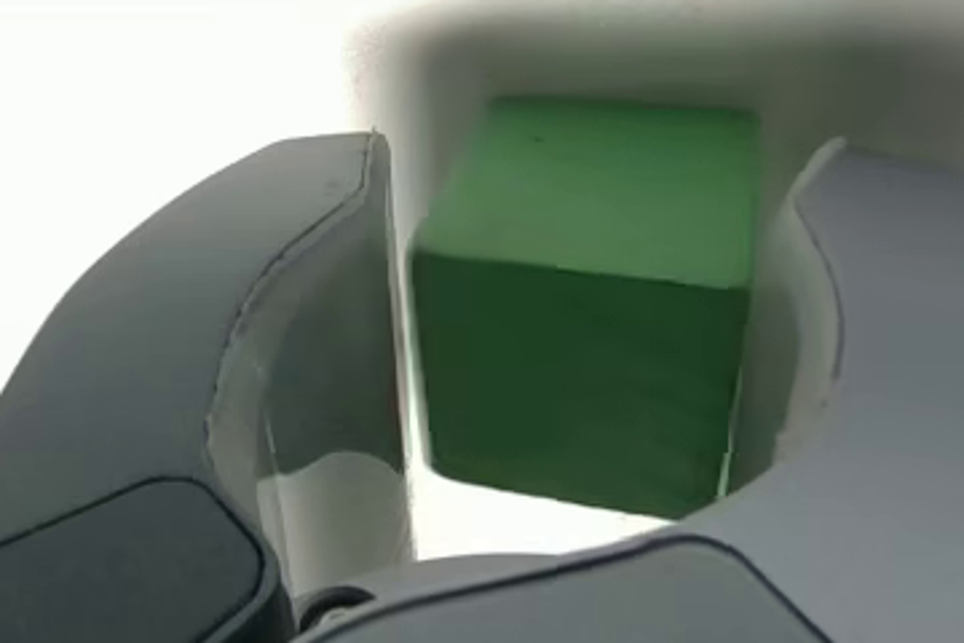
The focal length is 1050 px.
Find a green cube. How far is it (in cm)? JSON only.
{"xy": [585, 245], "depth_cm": 11.4}
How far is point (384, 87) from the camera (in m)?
0.157
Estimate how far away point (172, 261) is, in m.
0.098
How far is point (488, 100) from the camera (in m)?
0.153
